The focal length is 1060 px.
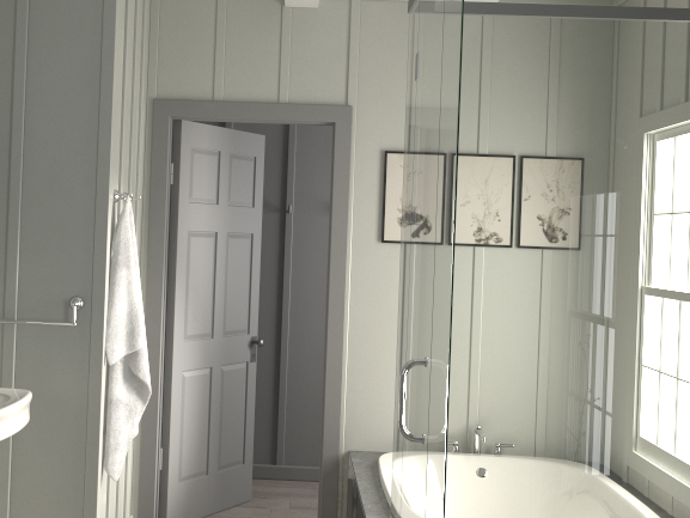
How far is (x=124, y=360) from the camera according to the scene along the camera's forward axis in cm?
446

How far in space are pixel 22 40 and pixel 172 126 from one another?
48.5 inches

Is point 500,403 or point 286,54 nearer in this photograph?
point 500,403

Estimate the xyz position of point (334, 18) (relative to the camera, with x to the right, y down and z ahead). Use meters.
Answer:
(-0.05, -1.21, 5.32)

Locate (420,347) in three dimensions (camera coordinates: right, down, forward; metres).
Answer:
(0.21, 0.25, 3.02)

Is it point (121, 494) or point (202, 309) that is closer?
point (121, 494)

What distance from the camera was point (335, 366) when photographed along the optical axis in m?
5.33

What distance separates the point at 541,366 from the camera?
98.0 inches

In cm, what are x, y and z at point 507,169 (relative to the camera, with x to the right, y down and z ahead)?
(37, -21, 248)

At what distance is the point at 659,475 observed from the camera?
251 centimetres

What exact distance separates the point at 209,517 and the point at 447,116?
365 cm

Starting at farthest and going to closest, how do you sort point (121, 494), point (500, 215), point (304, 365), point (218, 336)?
point (304, 365) > point (218, 336) > point (121, 494) > point (500, 215)

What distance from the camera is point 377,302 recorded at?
536cm

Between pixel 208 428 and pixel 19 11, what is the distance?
249 centimetres

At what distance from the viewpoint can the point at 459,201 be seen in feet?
8.11

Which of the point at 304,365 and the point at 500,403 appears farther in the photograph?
the point at 304,365

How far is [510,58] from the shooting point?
2.47 m

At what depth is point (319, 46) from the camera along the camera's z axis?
5317 mm

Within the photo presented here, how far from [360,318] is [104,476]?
60.6 inches

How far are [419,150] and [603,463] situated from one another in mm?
1137

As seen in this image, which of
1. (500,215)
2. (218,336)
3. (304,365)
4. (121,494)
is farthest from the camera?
(304,365)

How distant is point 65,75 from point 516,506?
2.68 metres

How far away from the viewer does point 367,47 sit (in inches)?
210
